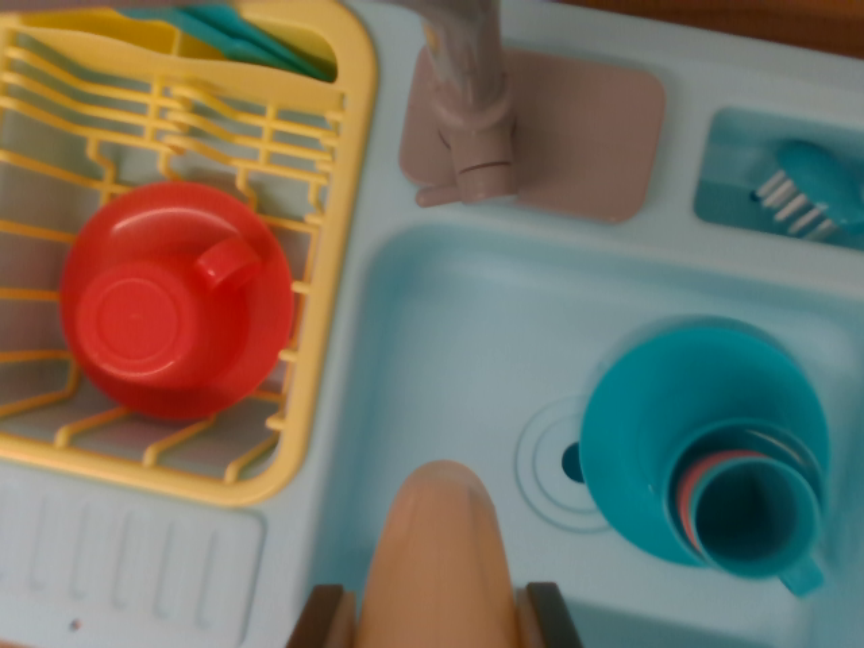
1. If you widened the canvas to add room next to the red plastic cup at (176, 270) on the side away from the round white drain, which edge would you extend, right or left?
Left
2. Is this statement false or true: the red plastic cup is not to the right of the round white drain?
True
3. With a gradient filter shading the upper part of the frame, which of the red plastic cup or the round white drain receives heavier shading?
The red plastic cup
